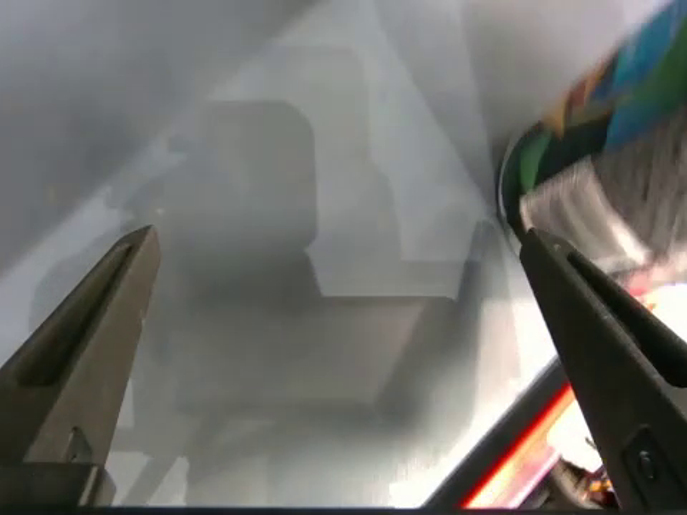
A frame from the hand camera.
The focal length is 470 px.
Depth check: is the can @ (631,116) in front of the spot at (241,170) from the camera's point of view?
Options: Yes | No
Yes
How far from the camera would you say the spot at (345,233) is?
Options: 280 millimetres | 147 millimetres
147 millimetres
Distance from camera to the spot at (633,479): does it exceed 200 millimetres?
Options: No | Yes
No
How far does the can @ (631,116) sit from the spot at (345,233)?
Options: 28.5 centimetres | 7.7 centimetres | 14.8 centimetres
7.7 centimetres
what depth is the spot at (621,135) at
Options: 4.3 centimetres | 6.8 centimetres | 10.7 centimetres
10.7 centimetres
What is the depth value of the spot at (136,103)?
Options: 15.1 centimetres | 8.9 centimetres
15.1 centimetres
